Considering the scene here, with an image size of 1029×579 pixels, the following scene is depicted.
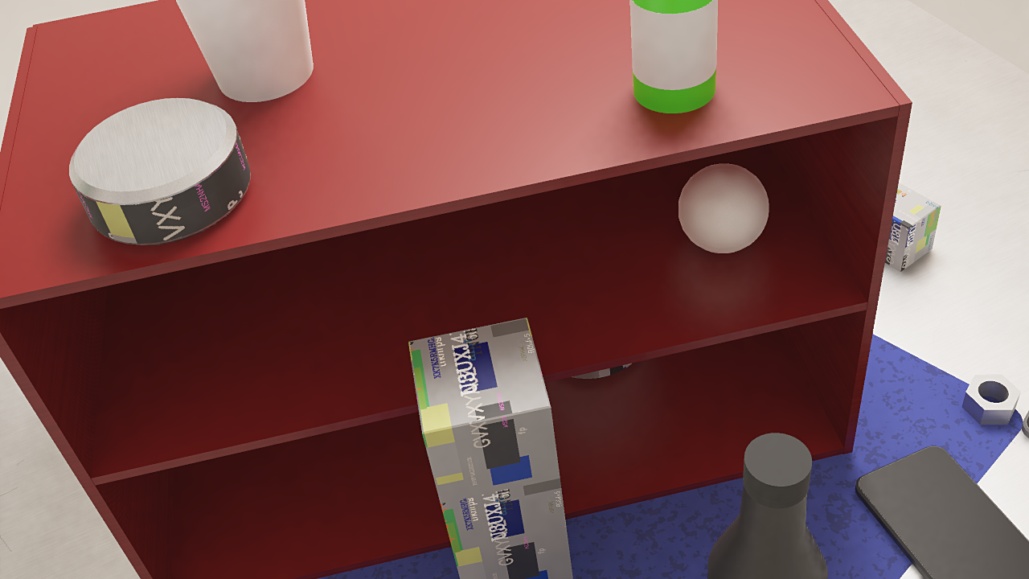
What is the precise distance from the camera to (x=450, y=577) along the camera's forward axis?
74.8 cm

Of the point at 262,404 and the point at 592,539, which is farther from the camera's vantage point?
the point at 592,539

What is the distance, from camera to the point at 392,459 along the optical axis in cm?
81.5

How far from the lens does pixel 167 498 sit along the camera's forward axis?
2.616 feet

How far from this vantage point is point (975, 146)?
1.007m

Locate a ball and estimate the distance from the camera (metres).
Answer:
(723, 208), 0.684 metres

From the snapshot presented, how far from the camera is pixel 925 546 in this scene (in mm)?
718

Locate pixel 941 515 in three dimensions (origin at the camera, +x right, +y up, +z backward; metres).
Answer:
(0.279, -0.147, -0.733)

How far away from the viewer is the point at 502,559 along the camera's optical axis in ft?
2.172

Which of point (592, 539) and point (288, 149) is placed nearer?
point (288, 149)

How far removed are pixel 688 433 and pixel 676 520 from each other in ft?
0.229

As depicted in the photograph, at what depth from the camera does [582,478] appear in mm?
785

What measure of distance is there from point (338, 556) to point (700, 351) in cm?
30.9

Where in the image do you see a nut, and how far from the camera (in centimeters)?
(994, 390), 80.2 centimeters

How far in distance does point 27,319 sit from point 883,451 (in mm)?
558

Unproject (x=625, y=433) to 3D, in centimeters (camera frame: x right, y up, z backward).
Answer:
(8.0, -10.4, -81.0)

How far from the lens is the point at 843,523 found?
74.6 centimetres

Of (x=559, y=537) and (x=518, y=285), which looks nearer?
(x=559, y=537)

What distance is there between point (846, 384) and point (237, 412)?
1.294 feet
